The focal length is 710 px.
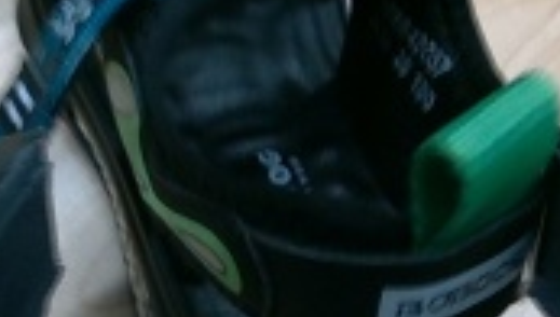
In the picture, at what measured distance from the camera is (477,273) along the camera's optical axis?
0.09 metres

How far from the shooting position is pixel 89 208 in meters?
0.17

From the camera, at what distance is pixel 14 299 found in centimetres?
8.5

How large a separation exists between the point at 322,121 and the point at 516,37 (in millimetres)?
100

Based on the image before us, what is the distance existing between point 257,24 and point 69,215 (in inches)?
2.59

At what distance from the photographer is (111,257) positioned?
161 mm

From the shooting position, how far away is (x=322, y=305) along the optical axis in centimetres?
9.8

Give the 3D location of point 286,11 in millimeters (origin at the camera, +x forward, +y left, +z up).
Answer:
(141, -1, 29)

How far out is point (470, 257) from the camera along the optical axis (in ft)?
0.29

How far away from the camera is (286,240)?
0.309 feet

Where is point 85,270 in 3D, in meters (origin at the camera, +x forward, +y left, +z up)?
(0.159, 0.045, -0.026)

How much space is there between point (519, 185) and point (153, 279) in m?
0.07

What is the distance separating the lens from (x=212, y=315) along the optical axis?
123 mm

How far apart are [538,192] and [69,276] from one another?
4.17 inches

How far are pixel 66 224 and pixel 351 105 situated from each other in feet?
0.24

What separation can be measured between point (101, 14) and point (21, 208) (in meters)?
0.04

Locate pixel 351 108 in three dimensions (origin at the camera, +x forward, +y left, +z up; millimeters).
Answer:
(141, -14, 10)

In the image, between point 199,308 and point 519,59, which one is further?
point 519,59

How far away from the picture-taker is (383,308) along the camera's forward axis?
0.10 m
